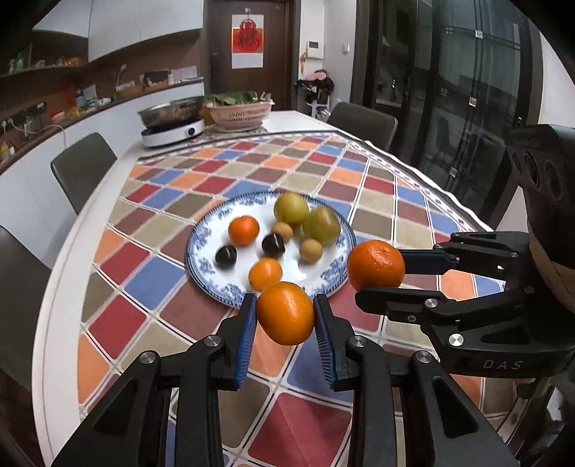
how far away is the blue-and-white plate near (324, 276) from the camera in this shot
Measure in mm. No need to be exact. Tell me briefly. It's roughly 238 mm from the lens.
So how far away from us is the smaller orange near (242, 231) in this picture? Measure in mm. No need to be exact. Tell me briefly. 261 mm.
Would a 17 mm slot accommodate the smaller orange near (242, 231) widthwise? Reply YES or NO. NO.
